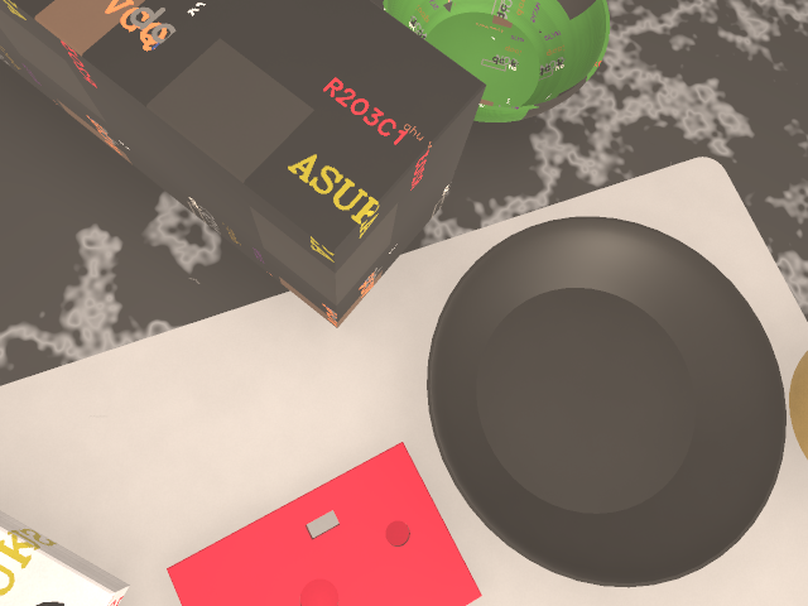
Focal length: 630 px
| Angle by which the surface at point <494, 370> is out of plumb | 90° |
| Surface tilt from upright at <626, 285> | 54° |
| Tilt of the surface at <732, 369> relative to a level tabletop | 43° |
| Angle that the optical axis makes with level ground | 73° |
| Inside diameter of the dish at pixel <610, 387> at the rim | 15cm |
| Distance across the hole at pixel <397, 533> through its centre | 1cm |
